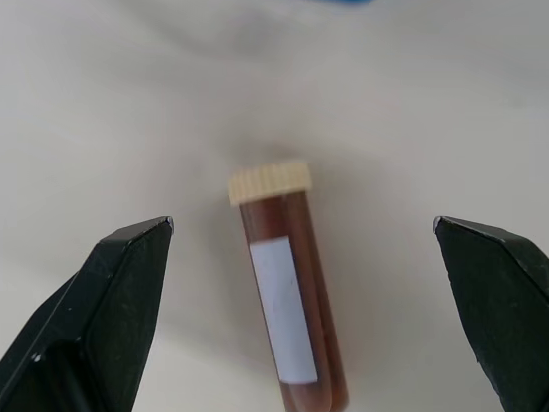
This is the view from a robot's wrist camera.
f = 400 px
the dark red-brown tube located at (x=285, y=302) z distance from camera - 14.5 centimeters.
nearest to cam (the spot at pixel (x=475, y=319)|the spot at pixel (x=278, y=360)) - The spot at pixel (x=475, y=319).
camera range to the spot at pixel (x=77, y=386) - 6.1 centimeters.
